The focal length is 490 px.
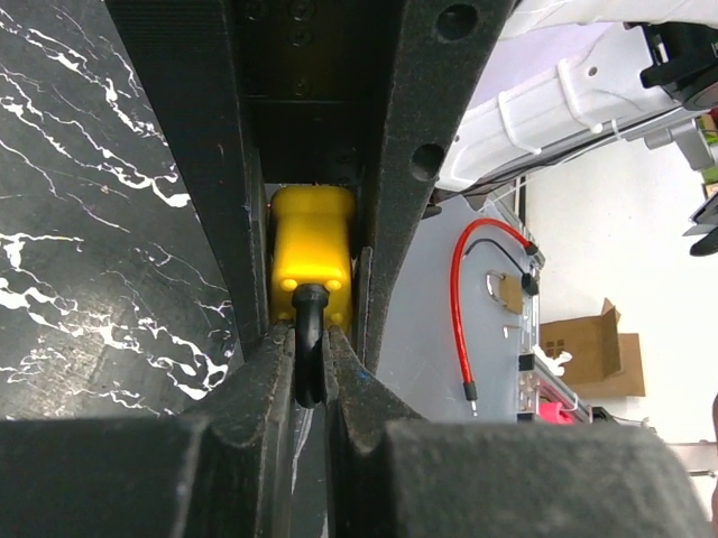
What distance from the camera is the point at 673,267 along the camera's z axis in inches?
94.86

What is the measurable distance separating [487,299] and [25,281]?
0.687m

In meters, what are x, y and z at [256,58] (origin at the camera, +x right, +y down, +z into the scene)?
(-0.025, -0.050, 0.114)

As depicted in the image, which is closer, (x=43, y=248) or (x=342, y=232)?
(x=342, y=232)

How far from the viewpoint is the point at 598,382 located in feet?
6.893

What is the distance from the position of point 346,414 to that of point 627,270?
2.787 m

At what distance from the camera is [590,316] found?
2.291 m

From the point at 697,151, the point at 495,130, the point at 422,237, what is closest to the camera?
the point at 495,130

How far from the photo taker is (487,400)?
0.753 metres

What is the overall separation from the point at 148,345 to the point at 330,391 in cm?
32.2

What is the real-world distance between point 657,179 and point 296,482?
9.379 feet

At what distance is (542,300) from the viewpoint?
2714 mm

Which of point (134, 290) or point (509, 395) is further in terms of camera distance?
point (509, 395)

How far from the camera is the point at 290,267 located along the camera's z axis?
0.440 ft

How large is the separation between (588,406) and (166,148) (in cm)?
95.3

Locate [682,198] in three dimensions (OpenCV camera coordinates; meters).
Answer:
(1.611, -0.350, 2.560)

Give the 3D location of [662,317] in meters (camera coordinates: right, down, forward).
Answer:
(1.374, 0.223, 2.316)

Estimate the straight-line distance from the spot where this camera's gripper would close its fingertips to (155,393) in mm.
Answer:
269

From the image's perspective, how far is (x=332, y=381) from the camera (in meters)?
0.095

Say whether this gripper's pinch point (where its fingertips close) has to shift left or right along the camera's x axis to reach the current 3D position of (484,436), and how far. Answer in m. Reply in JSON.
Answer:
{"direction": "right", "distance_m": 0.024}

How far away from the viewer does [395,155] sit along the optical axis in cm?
11.7

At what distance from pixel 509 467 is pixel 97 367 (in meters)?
0.366

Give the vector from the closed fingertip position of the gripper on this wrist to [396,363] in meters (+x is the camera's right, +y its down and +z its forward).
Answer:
(0.061, 0.098, 0.457)

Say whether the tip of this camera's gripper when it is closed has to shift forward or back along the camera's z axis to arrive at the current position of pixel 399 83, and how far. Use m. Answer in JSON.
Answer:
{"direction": "back", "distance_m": 0.045}

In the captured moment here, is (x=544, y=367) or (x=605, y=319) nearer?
(x=544, y=367)

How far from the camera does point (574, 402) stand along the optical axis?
961 mm

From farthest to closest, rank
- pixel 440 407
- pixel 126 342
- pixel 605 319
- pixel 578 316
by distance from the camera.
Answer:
pixel 578 316, pixel 605 319, pixel 440 407, pixel 126 342
